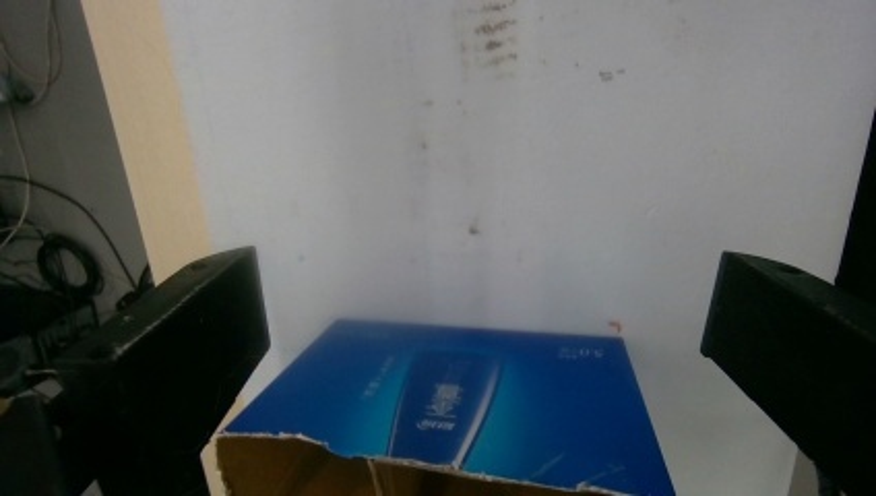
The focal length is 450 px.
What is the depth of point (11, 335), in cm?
118.0
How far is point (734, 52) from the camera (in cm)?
28.7
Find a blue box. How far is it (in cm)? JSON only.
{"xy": [405, 404], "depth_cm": 28.2}
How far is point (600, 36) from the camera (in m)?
0.299
